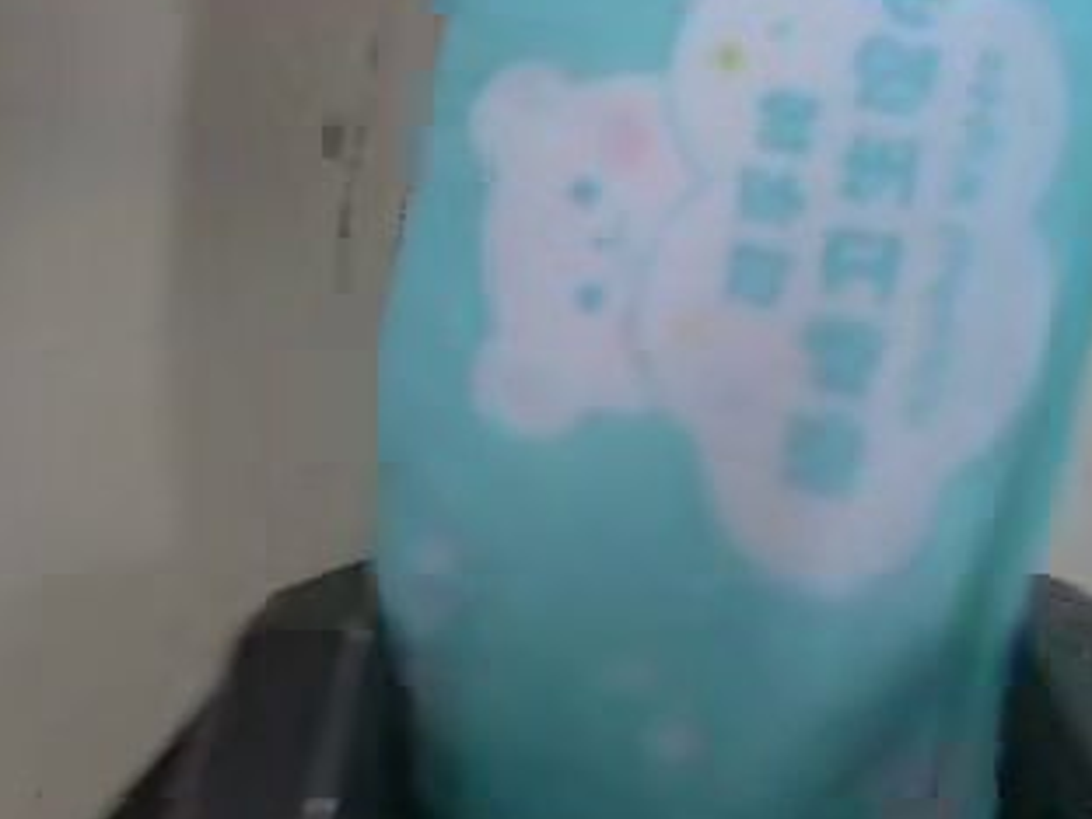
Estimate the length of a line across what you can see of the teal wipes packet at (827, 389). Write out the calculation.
True size ≈ 3.8 cm
Endpoints: (386, 322), (1067, 426)
Size in pixels = sqrt((1067 - 386)^2 + (426 - 322)^2) = 689 px
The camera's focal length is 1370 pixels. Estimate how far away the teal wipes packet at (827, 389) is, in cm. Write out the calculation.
Distance = focal length * true size / size in pixels = 1370 * 3.8 / 689 = 7.6 cm
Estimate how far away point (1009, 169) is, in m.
0.074
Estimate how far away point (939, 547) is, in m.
0.071
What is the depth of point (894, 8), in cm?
7.5
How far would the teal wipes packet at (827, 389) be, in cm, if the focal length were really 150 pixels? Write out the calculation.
Distance = focal length * true size / size in pixels = 150 * 3.8 / 689 = 0.8 cm
